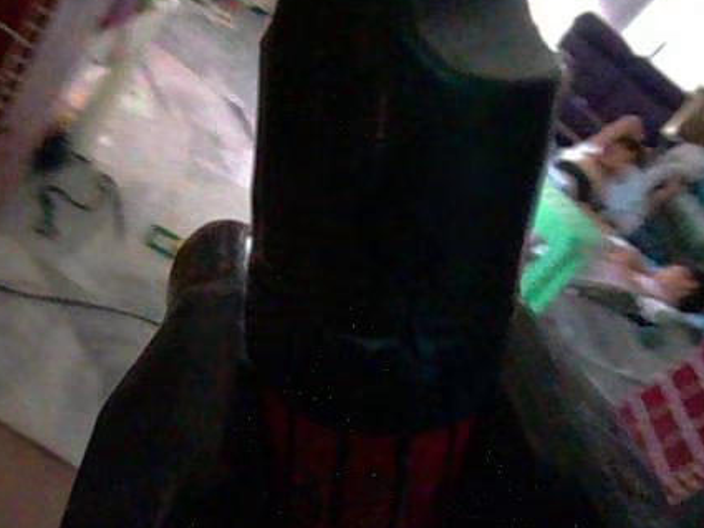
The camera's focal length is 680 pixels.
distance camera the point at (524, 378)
It's about 0.065 metres away.
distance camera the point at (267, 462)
It's about 0.065 metres away.
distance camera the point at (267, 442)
It's about 0.065 metres away.
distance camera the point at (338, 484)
It's about 0.064 metres away.
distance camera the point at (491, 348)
It's about 0.062 metres away.
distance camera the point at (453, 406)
It's about 0.062 metres away.
